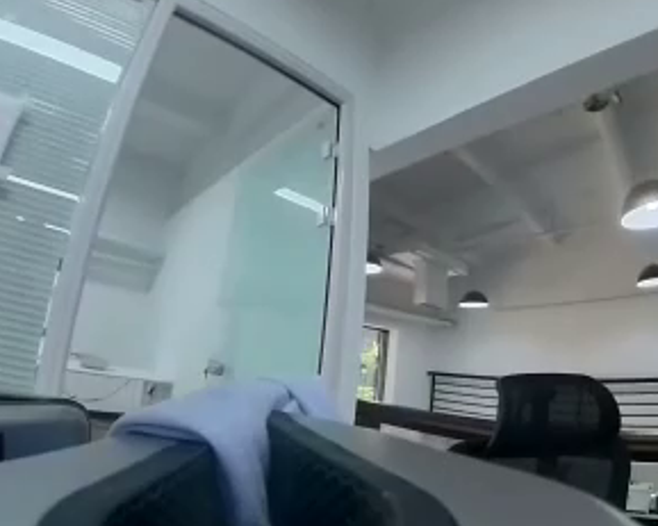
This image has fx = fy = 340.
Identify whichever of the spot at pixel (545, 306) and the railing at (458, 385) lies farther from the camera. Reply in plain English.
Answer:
Of the pair the spot at pixel (545, 306) and the railing at (458, 385), the one farther out is the railing at (458, 385).
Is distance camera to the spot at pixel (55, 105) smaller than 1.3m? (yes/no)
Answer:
Yes
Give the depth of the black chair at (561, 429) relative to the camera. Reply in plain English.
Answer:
The estimated depth of the black chair at (561, 429) from the camera is 0.7m.
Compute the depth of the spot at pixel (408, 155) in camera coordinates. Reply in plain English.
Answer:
The photo places the spot at pixel (408, 155) at a depth of 1.7m.
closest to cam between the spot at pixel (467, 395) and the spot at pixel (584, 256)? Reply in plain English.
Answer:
Looking at the spot at pixel (467, 395) and the spot at pixel (584, 256), what sits nearer the lens is the spot at pixel (584, 256).
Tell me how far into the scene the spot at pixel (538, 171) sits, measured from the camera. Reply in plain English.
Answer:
The range from the camera to the spot at pixel (538, 171) is 4.2m.
